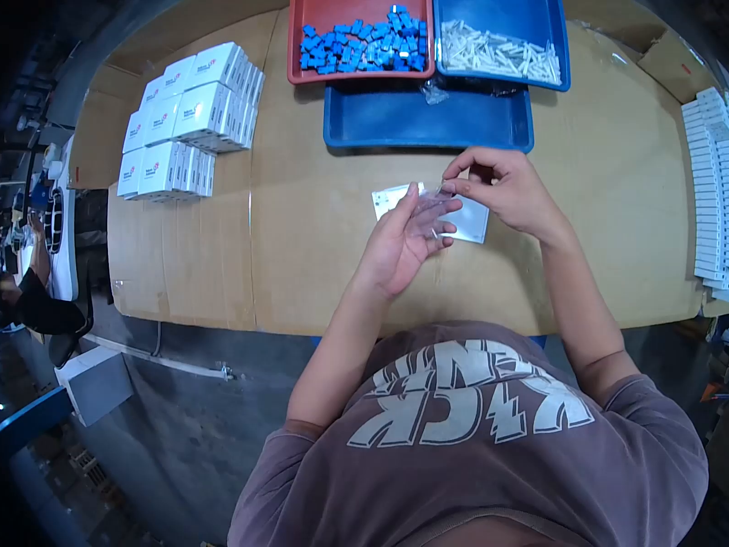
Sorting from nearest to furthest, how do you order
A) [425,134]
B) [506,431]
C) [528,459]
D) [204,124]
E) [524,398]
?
[528,459]
[506,431]
[524,398]
[204,124]
[425,134]

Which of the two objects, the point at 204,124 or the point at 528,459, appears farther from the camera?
the point at 204,124

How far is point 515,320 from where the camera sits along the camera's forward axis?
1.491 feet

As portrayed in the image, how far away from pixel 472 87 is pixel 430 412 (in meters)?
0.513

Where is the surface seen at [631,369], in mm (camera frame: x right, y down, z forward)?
(352, 128, 229)

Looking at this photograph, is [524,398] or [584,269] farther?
[584,269]

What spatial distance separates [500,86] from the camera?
37.7cm

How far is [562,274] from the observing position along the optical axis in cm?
27.1

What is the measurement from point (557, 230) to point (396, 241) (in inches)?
7.36

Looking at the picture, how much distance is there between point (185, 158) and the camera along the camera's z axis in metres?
0.406

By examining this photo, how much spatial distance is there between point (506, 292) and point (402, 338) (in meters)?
0.214

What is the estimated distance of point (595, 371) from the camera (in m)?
0.280

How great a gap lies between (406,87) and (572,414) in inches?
21.25

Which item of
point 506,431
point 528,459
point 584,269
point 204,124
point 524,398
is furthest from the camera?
point 204,124

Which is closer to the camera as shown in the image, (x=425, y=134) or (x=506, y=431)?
(x=506, y=431)

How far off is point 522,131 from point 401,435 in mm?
481

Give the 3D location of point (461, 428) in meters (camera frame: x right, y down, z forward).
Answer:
(0.086, 0.143, 0.219)

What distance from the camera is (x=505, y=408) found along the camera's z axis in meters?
0.223

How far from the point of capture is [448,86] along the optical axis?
16.04 inches

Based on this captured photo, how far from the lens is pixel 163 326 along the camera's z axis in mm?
1421

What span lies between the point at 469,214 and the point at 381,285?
21.2cm

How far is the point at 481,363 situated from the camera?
0.300 meters

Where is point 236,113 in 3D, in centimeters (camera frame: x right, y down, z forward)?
(-23.9, -28.6, 41.1)
